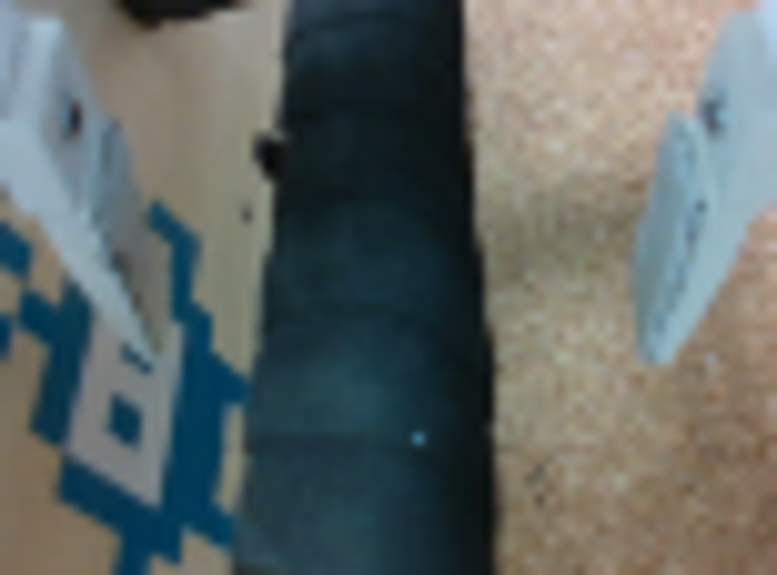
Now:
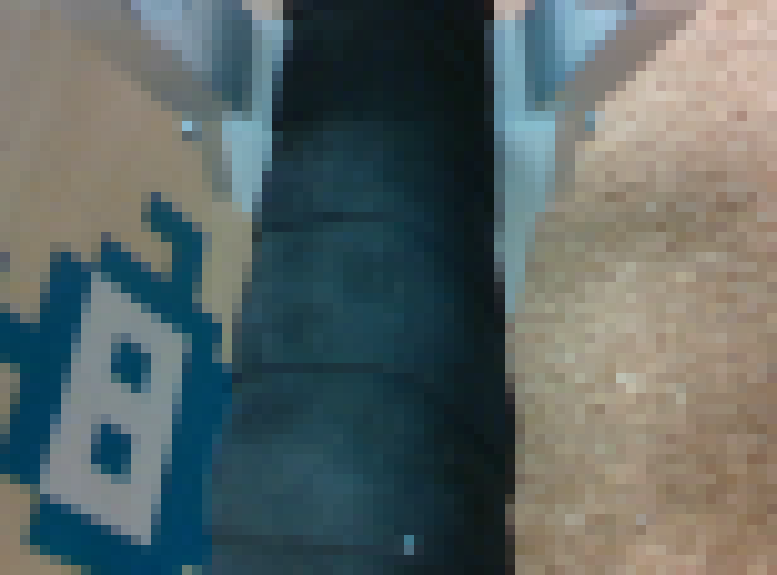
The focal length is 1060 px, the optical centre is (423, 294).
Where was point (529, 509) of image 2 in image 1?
[583, 473]
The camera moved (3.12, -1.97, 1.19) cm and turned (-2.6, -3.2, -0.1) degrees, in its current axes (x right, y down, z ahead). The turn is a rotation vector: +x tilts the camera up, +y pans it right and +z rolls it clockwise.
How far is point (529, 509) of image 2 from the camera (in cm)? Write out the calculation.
Same point in image 1: (583, 473)
Lens distortion: small
Without the rotation = (583, 473) rotated by (2.6, 3.2, 0.1) degrees = (643, 426)
Disparity in x = 643 - 529 = 114 px
Pixels from centre = 643 - 423 = 220 px
Depth = (focal length × move right - pixels from centre × move ahead) / disparity = (1060 × 3.12 - 220 × 1.19) / 114 = (3307.2 - 261.8) / 114 = 3045.4 / 114 = 26.7 cm
